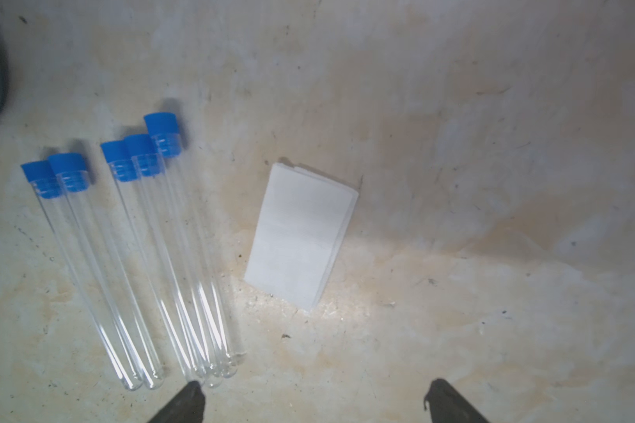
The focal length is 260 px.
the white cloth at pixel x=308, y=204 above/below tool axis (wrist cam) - up: 1.4 in
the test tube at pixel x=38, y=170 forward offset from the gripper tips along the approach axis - 3.8 in
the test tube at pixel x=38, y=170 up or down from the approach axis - up
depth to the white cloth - 6.0 in
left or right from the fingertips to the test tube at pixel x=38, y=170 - left
